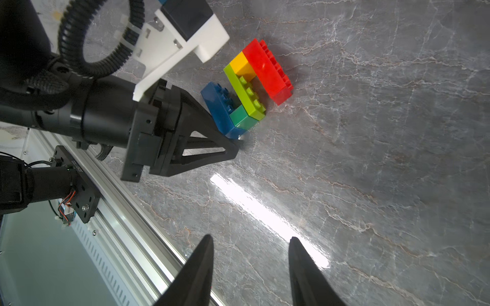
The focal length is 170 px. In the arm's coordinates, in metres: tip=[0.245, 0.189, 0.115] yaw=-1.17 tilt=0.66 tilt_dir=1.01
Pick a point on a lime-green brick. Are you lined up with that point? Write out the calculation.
Lime-green brick: pixel (254, 107)
Spot straight below the gripper: (289, 202)
Offset right in the image ≈ -0.030 m
Offset up in the image ≈ 0.096 m
Image right, in the arm's axes = (cos(yaw), sin(yaw)) = (cos(-1.17), sin(-1.17)) = (0.390, -0.921)
Image up, in the arm's axes = (-sin(yaw), cos(yaw)) = (0.921, 0.390)
Move = offset right * image right + offset up * image up = -0.030 * (0.390, -0.921) + 0.096 * (0.921, 0.390) = (0.077, 0.065) m
New position = tip + move = (0.245, 0.189) + (0.077, 0.065) = (0.322, 0.254) m
Length of the move = sqrt(0.077^2 + 0.065^2) = 0.101 m
Lined up (within 0.02 m)? 0.101 >= 0.02, so no
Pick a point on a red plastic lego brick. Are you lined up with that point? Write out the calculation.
Red plastic lego brick: pixel (274, 80)
Spot straight below the gripper: (289, 202)
Offset right in the image ≈ -0.008 m
Offset up in the image ≈ 0.120 m
Image right, in the arm's axes = (cos(yaw), sin(yaw)) = (cos(-1.17), sin(-1.17)) = (0.390, -0.921)
Image up, in the arm's axes = (-sin(yaw), cos(yaw)) = (0.921, 0.390)
Move = offset right * image right + offset up * image up = -0.008 * (0.390, -0.921) + 0.120 * (0.921, 0.390) = (0.107, 0.054) m
New position = tip + move = (0.245, 0.189) + (0.107, 0.054) = (0.352, 0.243) m
Length of the move = sqrt(0.107^2 + 0.054^2) = 0.120 m
Lined up (within 0.02 m)? 0.120 >= 0.02, so no
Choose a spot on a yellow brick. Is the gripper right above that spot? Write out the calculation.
Yellow brick: pixel (242, 68)
Spot straight below the gripper: (289, 202)
Offset right in the image ≈ -0.043 m
Offset up in the image ≈ 0.137 m
Image right, in the arm's axes = (cos(yaw), sin(yaw)) = (cos(-1.17), sin(-1.17)) = (0.390, -0.921)
Image up, in the arm's axes = (-sin(yaw), cos(yaw)) = (0.921, 0.390)
Move = offset right * image right + offset up * image up = -0.043 * (0.390, -0.921) + 0.137 * (0.921, 0.390) = (0.109, 0.093) m
New position = tip + move = (0.245, 0.189) + (0.109, 0.093) = (0.354, 0.282) m
Length of the move = sqrt(0.109^2 + 0.093^2) = 0.143 m
Lined up (within 0.02 m)? 0.143 >= 0.02, so no
